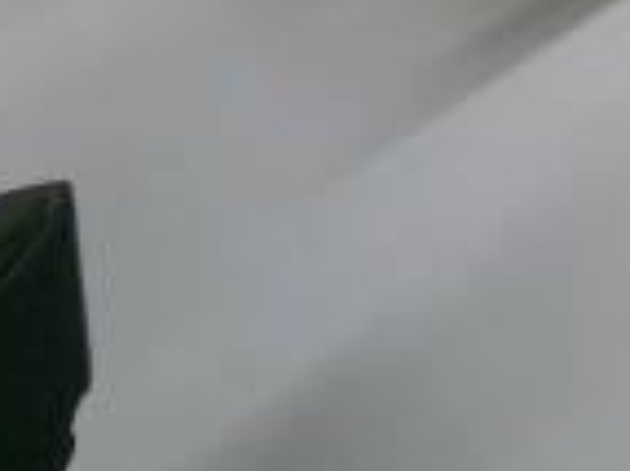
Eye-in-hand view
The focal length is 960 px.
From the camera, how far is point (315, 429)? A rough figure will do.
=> It's about 0.15 m away.
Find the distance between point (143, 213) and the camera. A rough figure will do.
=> 0.16 m or so.
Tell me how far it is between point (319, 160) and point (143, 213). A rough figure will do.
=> Estimated: 0.03 m.
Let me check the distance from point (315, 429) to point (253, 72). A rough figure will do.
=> Somewhere around 0.07 m.
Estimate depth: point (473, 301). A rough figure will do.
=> Point (473, 301) sits about 0.15 m away.
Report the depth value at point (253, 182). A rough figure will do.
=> It's 0.17 m away.
